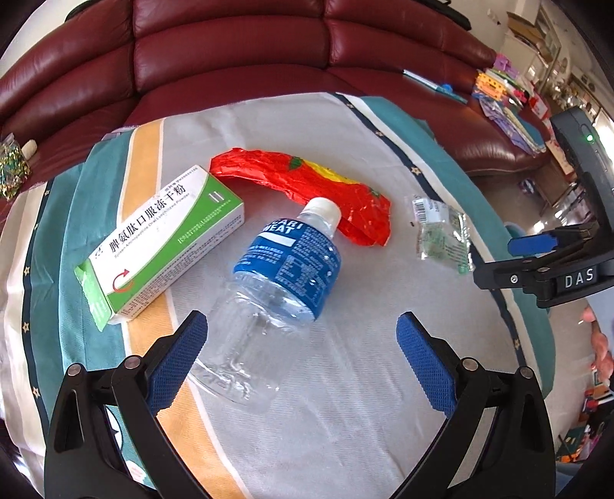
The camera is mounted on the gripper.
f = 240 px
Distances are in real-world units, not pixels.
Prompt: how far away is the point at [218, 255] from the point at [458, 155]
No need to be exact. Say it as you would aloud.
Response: Sixty-six centimetres.

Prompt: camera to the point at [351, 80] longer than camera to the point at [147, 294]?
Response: Yes.

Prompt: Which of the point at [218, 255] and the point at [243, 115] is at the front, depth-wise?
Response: The point at [218, 255].

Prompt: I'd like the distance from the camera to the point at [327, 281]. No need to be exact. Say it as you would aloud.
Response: Fifteen centimetres.

